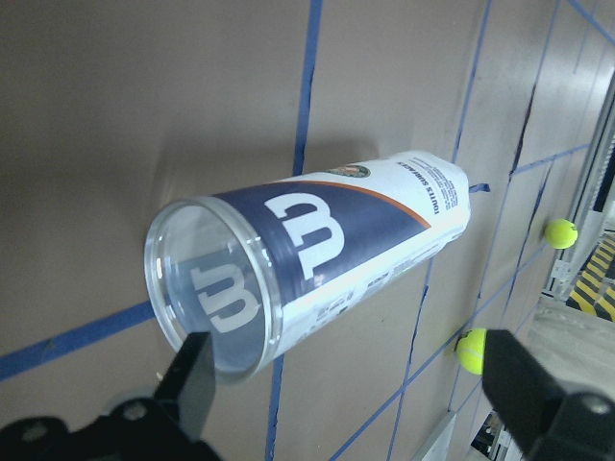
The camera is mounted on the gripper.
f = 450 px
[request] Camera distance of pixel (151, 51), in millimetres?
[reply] 179 mm
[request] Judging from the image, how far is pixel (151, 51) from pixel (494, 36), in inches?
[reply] 14.9 in
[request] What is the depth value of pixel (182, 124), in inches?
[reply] 7.9 in
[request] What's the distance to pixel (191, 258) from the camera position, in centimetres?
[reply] 19.4 cm
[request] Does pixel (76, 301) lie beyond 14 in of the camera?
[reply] no
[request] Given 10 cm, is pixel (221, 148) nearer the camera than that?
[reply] no
